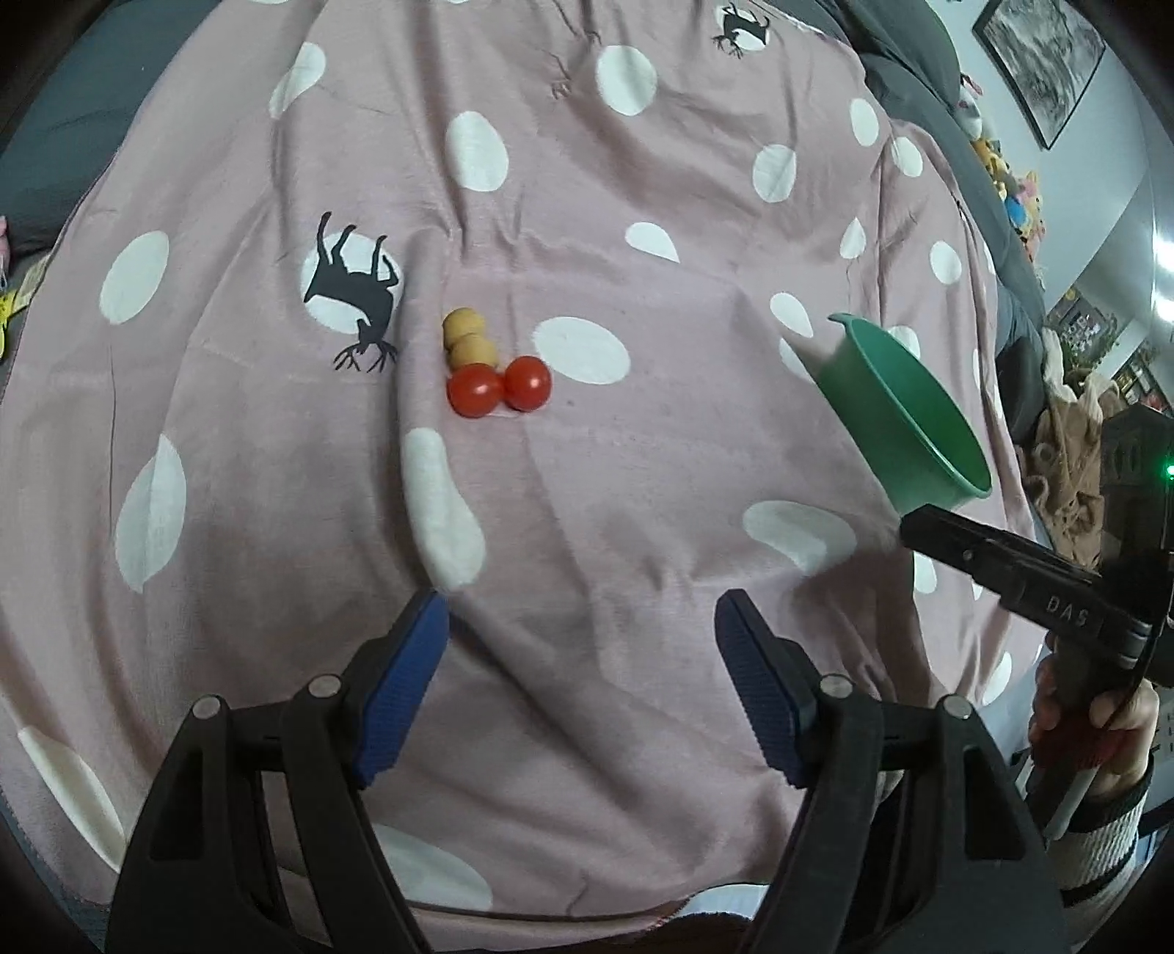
What's the actual width across the red tomato at column 527, row 376? Use centimetres. Number only.
2.5
Give the 3D distance separating the red tomato at column 527, row 376 and the green bowl at column 915, row 439. Use centimetres. Number only.
26.4
Camera-to-red tomato at column 527, row 376 range? Use centimetres. Number only.
22.8
